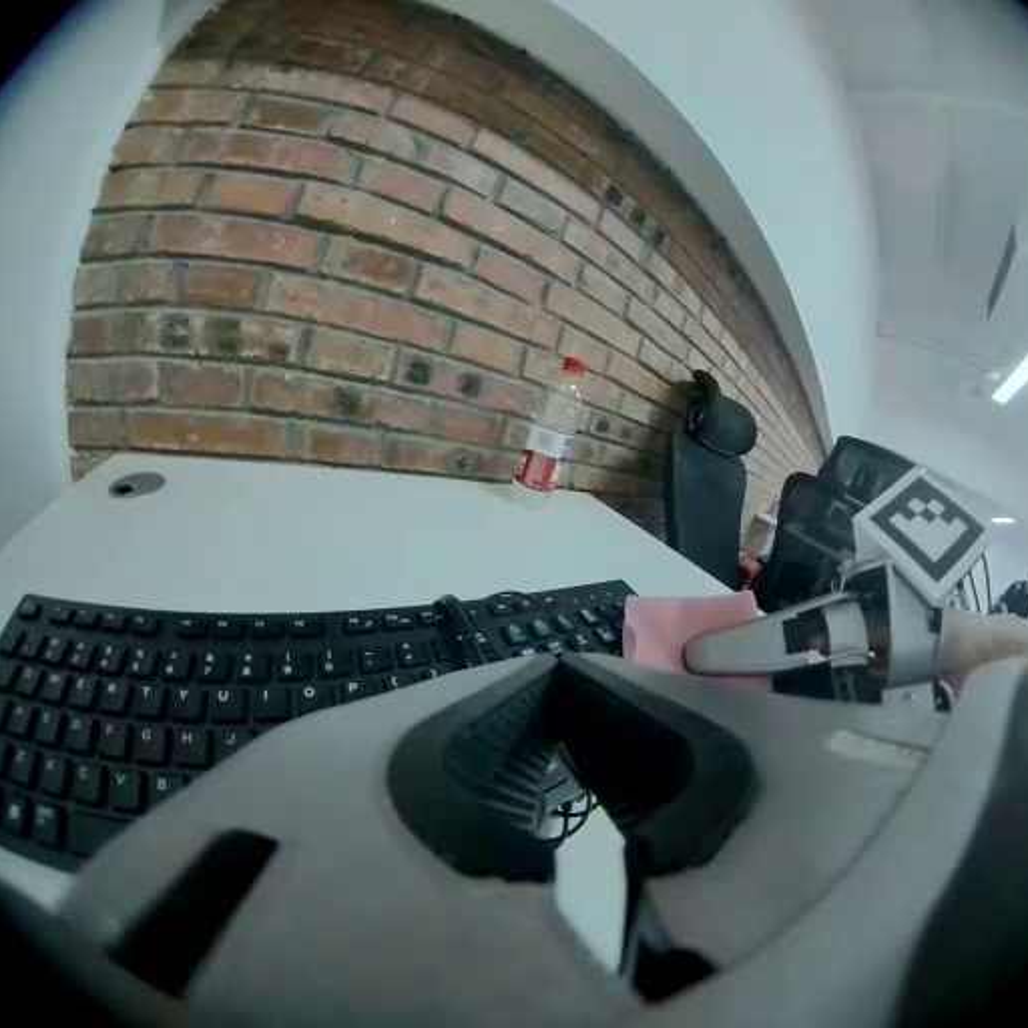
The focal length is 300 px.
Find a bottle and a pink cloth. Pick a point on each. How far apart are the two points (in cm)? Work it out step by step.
Bottle: at (553, 426), depth ≈ 40.8 cm
Pink cloth: at (659, 627), depth ≈ 19.5 cm
Offset in the image plane ≈ 21.0 cm
Depth offset = 40.8 - 19.5 = 21.3 cm
Distance = √(offset in the image plane² + depth offset²) = √(21.0² + 21.3²) = 29.9 cm
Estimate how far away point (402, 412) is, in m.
0.39
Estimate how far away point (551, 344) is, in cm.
46.8
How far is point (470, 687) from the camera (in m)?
0.08
